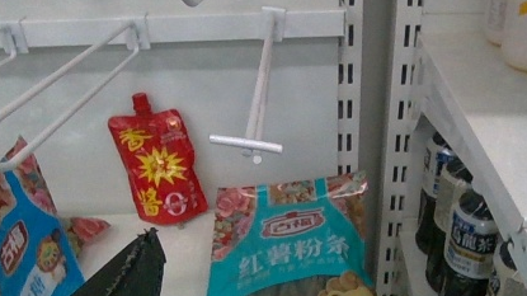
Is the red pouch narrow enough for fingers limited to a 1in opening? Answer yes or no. No.
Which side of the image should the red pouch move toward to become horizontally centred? Right.
